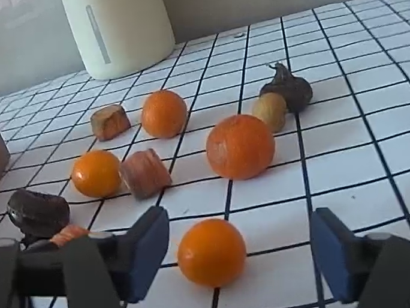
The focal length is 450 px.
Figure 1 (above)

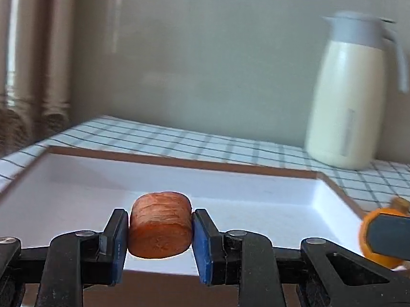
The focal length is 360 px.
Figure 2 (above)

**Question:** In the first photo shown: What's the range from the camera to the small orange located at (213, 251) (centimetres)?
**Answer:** 18.4

